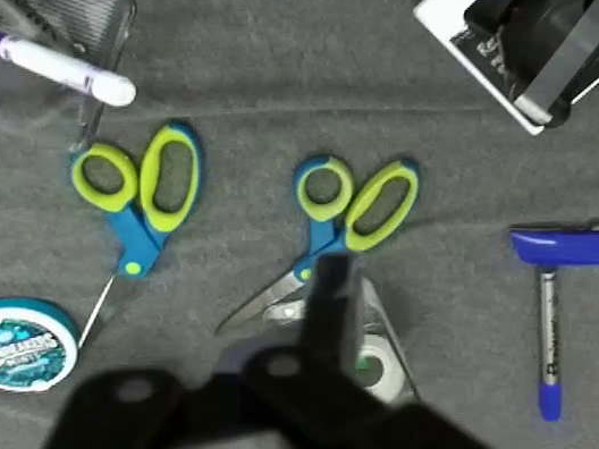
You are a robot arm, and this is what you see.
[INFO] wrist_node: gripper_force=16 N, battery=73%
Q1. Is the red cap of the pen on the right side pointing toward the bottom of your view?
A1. The cap does point toward the bottom, but it is blue, not red.

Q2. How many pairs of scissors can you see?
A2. Two pairs.

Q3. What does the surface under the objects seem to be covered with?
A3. It seems to be covered with grey fabric.

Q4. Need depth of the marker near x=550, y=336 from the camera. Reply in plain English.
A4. Depth: 66.5 centimetres.

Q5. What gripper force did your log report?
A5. My log reported a gripper force of 16 N.

